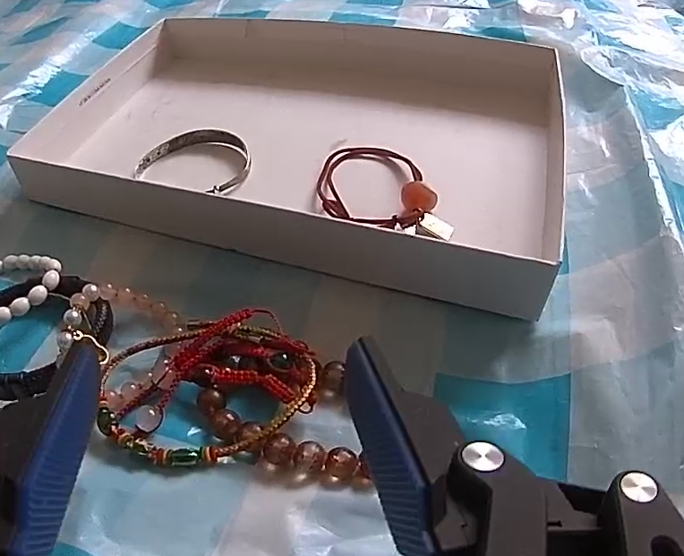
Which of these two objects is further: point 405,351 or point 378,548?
point 405,351

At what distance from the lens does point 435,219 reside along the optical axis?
0.252m

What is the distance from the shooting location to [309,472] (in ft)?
0.595

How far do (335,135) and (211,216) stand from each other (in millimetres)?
102

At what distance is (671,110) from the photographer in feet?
0.945

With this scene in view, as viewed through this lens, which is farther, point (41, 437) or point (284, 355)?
point (284, 355)

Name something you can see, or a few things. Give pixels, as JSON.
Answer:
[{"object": "red cord bracelet", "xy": [248, 348]}, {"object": "white box", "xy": [548, 192]}, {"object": "pale pink bead strand", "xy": [145, 308]}, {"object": "green bead bracelet", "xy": [163, 451]}, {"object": "silver bangle", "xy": [199, 156]}]

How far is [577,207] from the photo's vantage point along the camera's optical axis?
0.252m

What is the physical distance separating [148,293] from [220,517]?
0.113 meters

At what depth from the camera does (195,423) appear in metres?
0.191

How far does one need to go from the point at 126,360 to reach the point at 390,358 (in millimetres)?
105

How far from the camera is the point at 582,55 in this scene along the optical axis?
0.325 m

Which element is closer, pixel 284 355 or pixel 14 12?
pixel 284 355

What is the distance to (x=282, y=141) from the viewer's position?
0.995 ft

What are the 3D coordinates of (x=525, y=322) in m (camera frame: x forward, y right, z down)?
(0.217, 0.076, 0.019)

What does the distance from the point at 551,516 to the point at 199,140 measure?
283mm

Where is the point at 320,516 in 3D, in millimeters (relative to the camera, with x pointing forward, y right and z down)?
(169, -4, 78)

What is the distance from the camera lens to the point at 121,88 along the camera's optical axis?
340 millimetres
